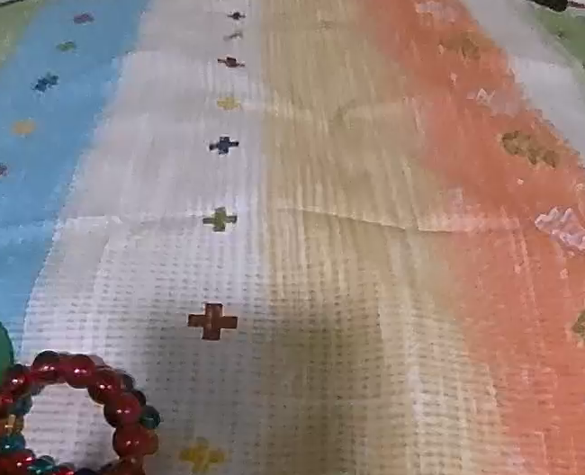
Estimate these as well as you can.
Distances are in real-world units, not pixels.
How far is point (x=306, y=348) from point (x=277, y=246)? 5.6 centimetres.
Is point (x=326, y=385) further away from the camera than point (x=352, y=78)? No.
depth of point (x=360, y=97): 36.2 centimetres.
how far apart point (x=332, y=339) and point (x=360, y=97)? 19.6 centimetres.
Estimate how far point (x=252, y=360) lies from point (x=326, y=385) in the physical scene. 3.1 centimetres.
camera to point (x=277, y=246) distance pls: 25.6 centimetres.
